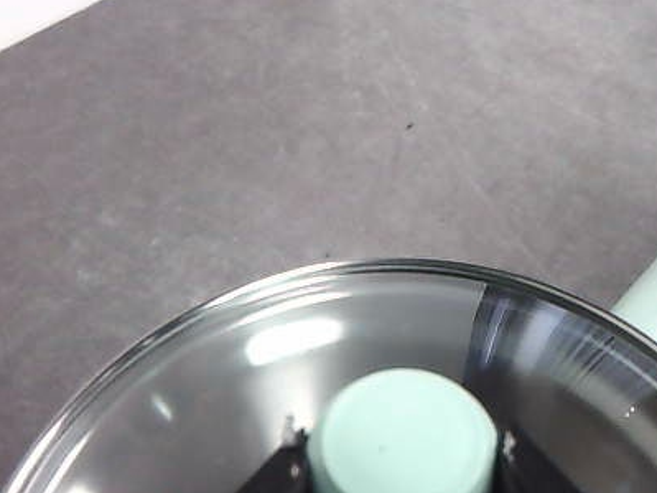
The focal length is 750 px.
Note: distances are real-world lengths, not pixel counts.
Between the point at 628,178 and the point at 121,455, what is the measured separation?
1.194 ft

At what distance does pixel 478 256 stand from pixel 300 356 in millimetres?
233

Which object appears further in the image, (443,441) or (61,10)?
(61,10)

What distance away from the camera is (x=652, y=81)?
1.674ft

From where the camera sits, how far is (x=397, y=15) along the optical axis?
0.59 m

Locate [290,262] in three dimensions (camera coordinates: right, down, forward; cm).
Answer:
(-2.0, 0.9, 40.4)

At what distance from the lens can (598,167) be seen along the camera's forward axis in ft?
1.47

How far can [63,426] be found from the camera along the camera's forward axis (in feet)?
0.54

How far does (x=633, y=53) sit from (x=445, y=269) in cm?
42.1

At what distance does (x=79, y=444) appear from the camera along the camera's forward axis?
0.16m

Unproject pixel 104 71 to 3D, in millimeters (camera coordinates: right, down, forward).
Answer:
(-154, -121, 543)

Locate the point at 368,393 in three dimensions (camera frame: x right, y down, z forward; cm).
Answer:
(0.6, 2.4, 11.9)

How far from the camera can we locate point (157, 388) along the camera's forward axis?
175 millimetres

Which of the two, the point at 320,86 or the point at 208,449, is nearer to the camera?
the point at 208,449

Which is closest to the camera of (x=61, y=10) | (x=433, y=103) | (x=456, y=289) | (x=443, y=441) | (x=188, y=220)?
(x=443, y=441)

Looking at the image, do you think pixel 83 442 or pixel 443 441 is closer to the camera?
pixel 443 441

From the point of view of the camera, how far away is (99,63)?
551 mm

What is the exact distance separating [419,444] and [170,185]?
36.4cm

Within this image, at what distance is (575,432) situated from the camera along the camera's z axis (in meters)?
0.17

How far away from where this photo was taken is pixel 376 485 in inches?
4.16

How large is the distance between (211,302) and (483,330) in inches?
2.68

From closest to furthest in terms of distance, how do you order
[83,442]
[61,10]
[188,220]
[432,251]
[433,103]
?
1. [83,442]
2. [432,251]
3. [188,220]
4. [433,103]
5. [61,10]

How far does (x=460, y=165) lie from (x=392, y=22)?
0.18 m
